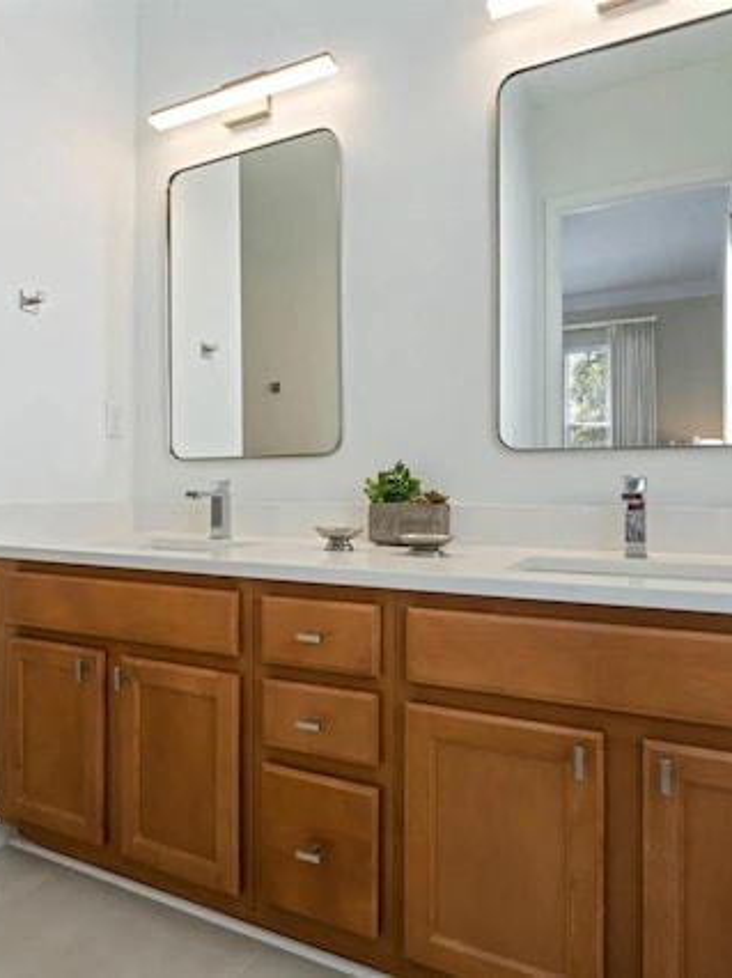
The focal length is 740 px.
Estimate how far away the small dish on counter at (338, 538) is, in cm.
186.3
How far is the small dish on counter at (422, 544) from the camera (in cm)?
176.9
